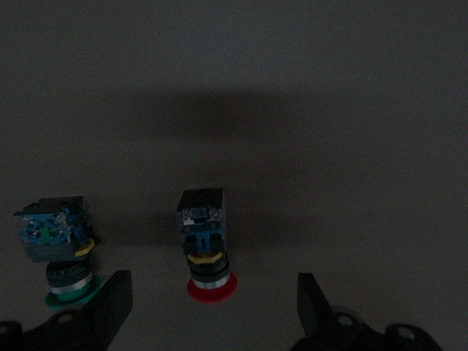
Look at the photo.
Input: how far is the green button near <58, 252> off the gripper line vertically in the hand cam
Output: In the end effector's frame, the green button near <58, 252>'s up/down displacement from the approach line is 0.1 inches up.
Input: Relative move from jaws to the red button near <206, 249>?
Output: The gripper-frame move from the fingertips to the red button near <206, 249> is 0.3 inches to the left, 0.3 inches up and 1.1 inches forward.
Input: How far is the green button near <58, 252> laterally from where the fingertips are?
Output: The lateral offset of the green button near <58, 252> from the gripper fingertips is 4.5 inches to the left.
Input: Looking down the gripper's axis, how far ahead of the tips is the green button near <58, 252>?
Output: The forward distance from the fingertips along the tool axis to the green button near <58, 252> is 1.3 inches.
